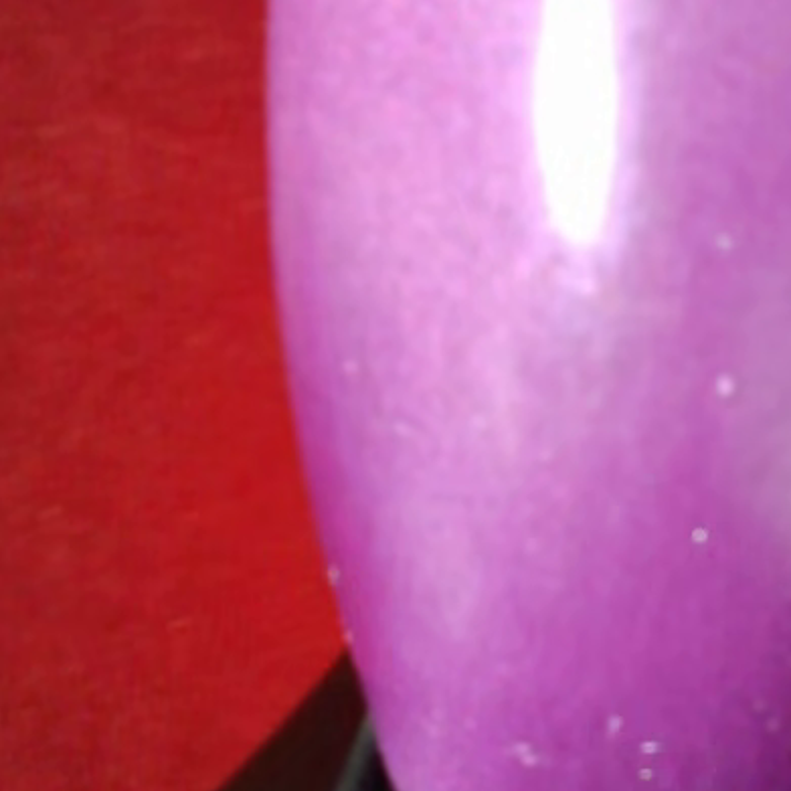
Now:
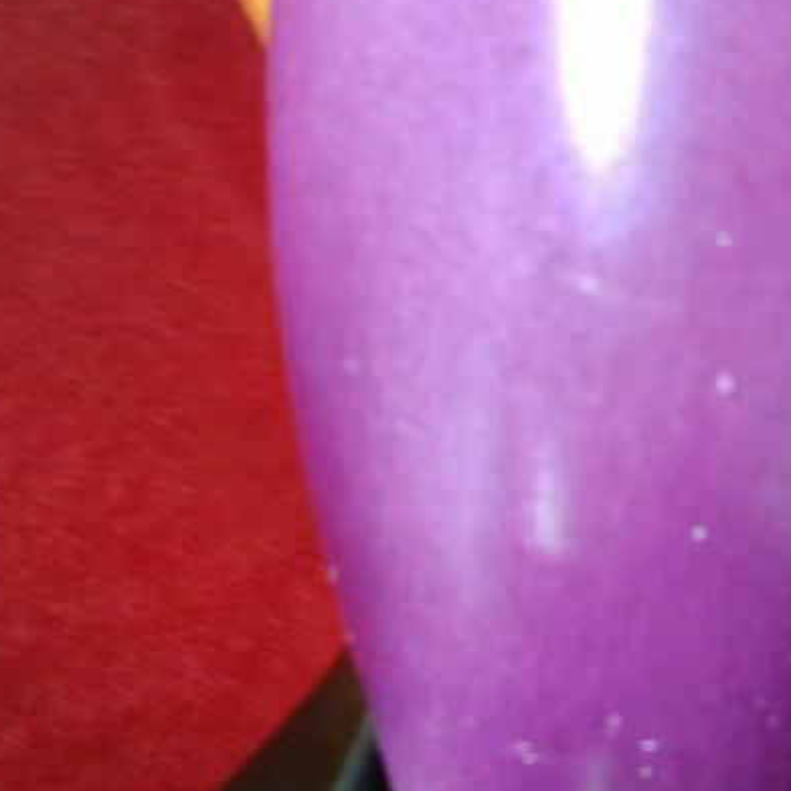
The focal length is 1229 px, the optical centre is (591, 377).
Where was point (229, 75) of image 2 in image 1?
out of view
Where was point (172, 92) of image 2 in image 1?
out of view
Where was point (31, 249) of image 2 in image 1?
out of view
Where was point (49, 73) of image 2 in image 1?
out of view
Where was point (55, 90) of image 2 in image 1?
out of view
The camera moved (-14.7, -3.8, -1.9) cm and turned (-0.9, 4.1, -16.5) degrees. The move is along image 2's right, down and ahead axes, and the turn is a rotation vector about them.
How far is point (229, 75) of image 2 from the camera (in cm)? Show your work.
Match in image 1: out of view, so can't triangulate
Estimated depth ≈ 21.7 cm
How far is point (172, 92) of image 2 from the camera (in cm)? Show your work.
Match in image 1: out of view, so can't triangulate
Estimated depth ≈ 21.9 cm
